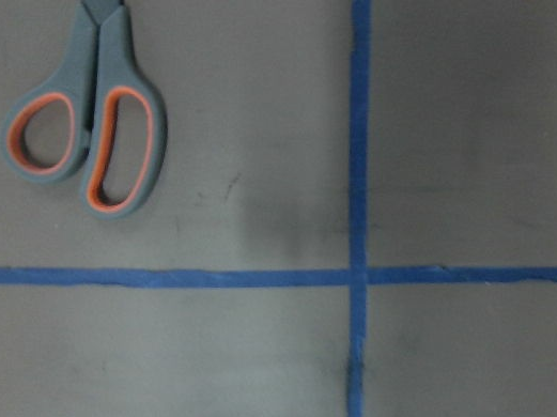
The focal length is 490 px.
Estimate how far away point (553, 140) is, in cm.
28.1
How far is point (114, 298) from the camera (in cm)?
28.1
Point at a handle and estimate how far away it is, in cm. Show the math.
Position in the image: (121, 79)
Endpoints: (95, 110), (164, 118)
Size in pixels = √((164 − 95)² + (118 − 110)²) = 69 px
Actual size ≈ 3.5 cm
Distance from the camera = focal length × actual size ÷ size in pixels = 490 × 3.5 ÷ 69 = 24.9 cm
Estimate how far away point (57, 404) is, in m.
0.29
